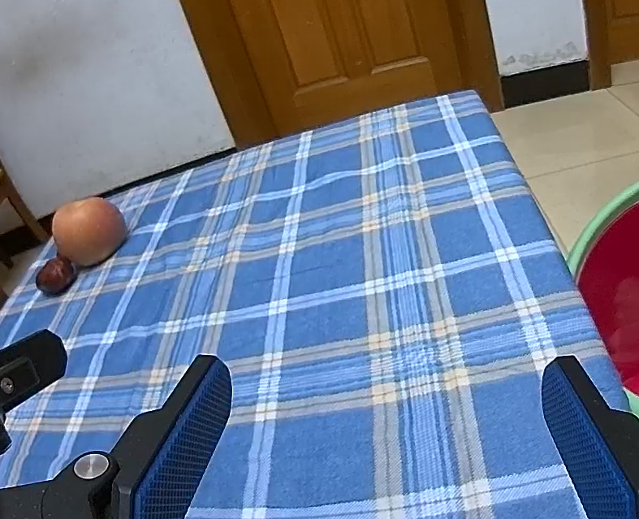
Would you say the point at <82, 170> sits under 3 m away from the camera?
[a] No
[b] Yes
[b] Yes
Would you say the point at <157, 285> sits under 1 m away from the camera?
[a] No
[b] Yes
[b] Yes
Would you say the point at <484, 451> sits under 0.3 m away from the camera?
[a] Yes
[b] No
[a] Yes
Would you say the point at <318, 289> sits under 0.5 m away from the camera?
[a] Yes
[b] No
[a] Yes
